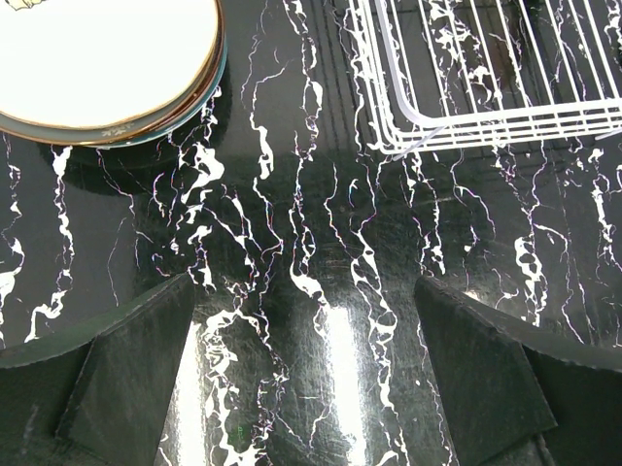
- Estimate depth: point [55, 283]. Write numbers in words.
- Thirty-one centimetres
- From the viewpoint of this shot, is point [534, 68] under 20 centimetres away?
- No
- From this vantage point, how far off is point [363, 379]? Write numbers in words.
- Thirty-two centimetres
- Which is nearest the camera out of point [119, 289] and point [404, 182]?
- Point [119, 289]
